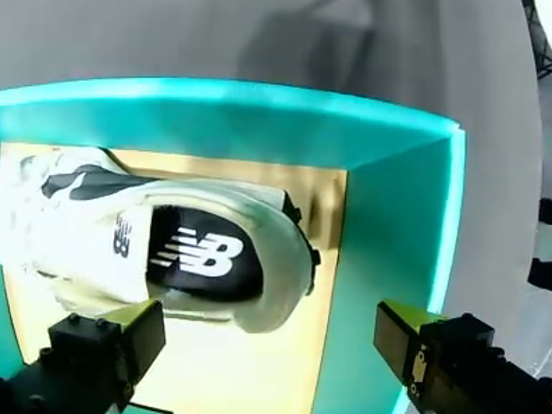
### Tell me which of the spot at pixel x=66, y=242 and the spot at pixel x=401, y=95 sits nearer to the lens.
the spot at pixel x=66, y=242

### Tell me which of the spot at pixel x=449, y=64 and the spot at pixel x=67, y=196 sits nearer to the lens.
the spot at pixel x=67, y=196

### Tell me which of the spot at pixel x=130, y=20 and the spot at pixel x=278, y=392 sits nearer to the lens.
the spot at pixel x=130, y=20

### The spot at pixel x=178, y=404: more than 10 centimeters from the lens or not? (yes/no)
yes

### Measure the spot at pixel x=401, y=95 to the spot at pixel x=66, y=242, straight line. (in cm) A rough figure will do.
29 centimeters

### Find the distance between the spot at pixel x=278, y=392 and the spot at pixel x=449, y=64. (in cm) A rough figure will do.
38 centimeters

